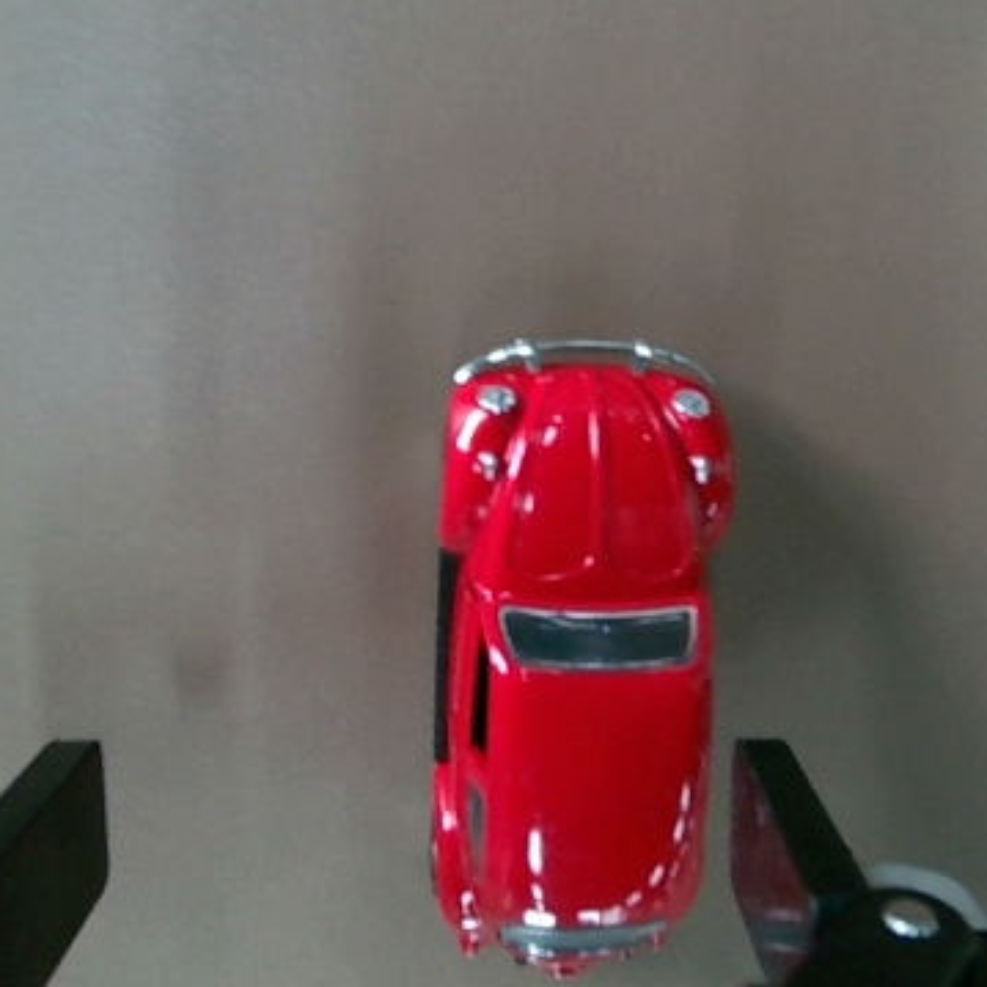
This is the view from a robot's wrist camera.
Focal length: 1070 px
The vertical component of the toy @ (581, 655)'s offset from the gripper axis, in the wrist image, is 2.5 cm up.
The lateral move that lines the hand up with the toy @ (581, 655) is 2.3 cm to the right.
